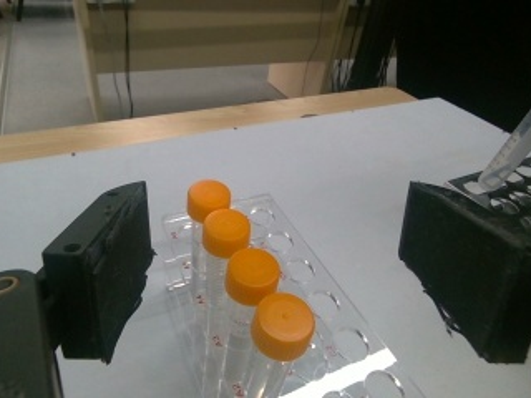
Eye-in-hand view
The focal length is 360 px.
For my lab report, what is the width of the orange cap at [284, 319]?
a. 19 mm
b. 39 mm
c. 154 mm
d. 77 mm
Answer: a
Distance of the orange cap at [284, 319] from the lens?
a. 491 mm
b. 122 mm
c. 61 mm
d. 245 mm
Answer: b
